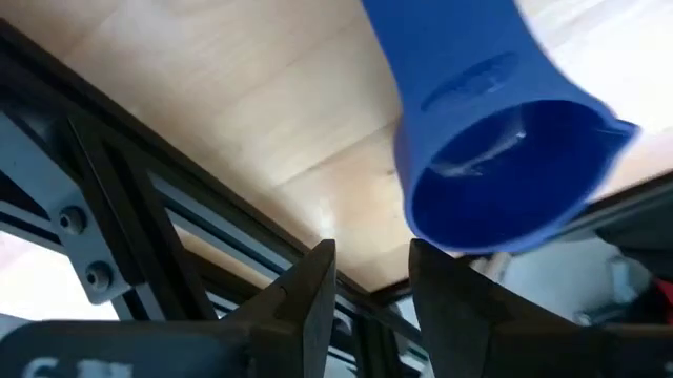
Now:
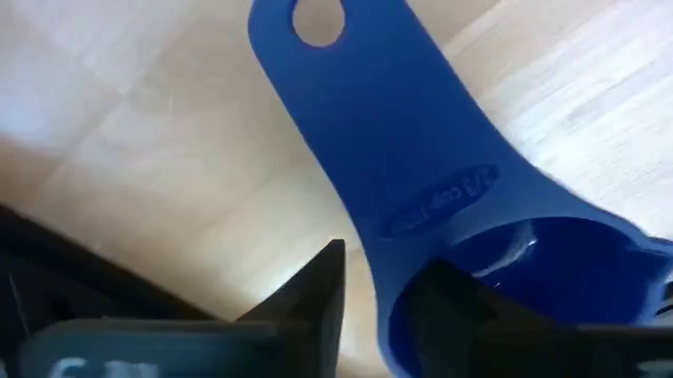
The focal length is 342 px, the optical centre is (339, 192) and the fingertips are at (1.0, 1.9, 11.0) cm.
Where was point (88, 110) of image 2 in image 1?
out of view
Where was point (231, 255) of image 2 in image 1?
[255, 131]
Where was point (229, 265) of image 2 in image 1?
[253, 140]
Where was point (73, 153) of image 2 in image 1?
[122, 6]
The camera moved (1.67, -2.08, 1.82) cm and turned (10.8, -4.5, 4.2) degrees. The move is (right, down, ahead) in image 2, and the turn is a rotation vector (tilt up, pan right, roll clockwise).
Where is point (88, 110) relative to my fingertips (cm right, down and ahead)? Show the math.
Match in image 1: out of view, so can't triangulate
Depth by eye ≈ 9.2 cm
Right of the camera = (x − centre x) × depth / focal length = (88 − 339) × 9.2 / 342 = -6.8 cm
Down from the camera = (y − centre y) × depth / focal length = (110 − 192) × 9.2 / 342 = -2.2 cm
Offset = (right, down, depth) − fingertips = (-6.8, -2.2, 9.2) − (1.0, 1.9, 11.0) = (-7.8, -4.1, -1.8) cm
Between the fingers? no
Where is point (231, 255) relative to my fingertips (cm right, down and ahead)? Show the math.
Match in image 1: (255, 131)
Lens distortion: small
Without the rotation = (255, 131) rotated by (-10.8, 4.5, -4.2) degrees = (282, 202)
Parallax in y = 202 − 255 = -53 px
Pixels from centre = 202 − 192 = 10 px
Depth = (focal length × move down − pixels from centre × move ahead) / parallax = (342 × (-2.08) − 10 × 1.82) / (-53) = (-711.36 − 18.2) / (-53) = -729.56 / (-53) = 13.8 cm
Right of the camera = (x − centre x) × depth / focal length = (231 − 339) × 13.8 / 342 = -4.4 cm
Down from the camera = (y − centre y) × depth / focal length = (255 − 192) × 13.8 / 342 = 2.5 cm
Offset = (right, down, depth) − fingertips = (-4.4, 2.5, 13.8) − (1.0, 1.9, 11.0) = (-5.4, 0.6, 2.8) cm
Between the fingers? no
